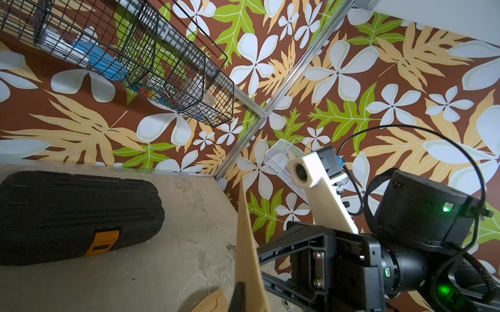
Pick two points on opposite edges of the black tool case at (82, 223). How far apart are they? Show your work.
Physical size ≈ 13.7 cm
Opposite edges: (82, 174), (82, 255)
Size in the image = 255 - 174 = 81 px
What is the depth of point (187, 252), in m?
0.45
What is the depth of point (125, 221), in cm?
32.9
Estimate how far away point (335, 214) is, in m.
0.19
